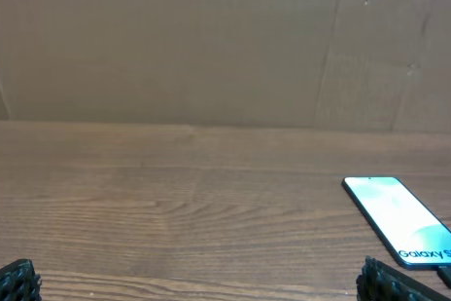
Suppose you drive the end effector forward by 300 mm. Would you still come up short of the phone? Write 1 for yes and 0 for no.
0
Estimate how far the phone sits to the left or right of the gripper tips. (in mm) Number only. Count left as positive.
-241
